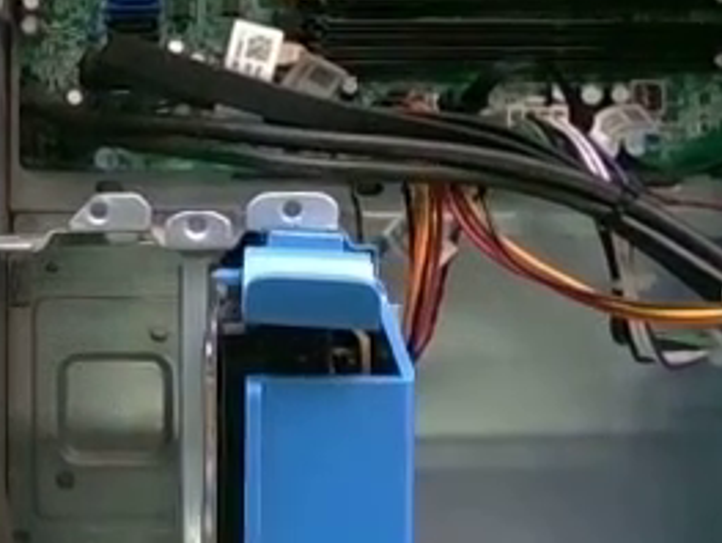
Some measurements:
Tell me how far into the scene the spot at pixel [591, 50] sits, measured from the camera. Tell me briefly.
The spot at pixel [591, 50] sits about 35.0 cm away.
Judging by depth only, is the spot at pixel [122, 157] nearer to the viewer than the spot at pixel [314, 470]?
Nope
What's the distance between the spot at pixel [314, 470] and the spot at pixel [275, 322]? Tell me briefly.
Looks like 1.8 cm.
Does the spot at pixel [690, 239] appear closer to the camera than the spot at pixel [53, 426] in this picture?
Yep
